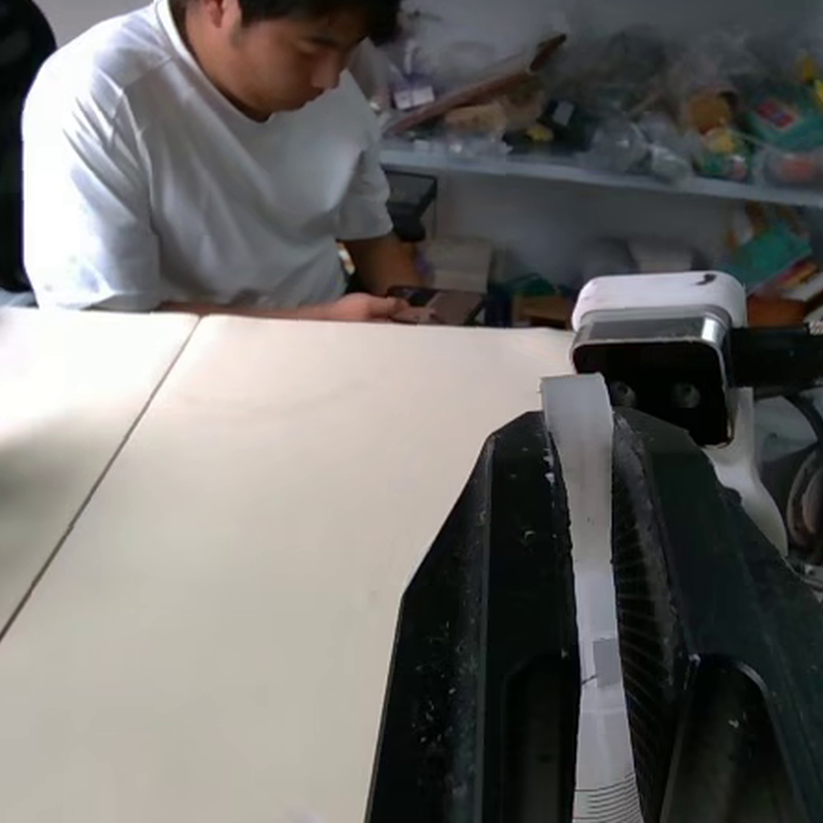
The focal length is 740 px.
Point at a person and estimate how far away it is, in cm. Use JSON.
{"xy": [208, 158], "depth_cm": 84.6}
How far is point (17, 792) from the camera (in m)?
0.30
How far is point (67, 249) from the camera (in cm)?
80.9
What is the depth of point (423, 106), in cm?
157.6
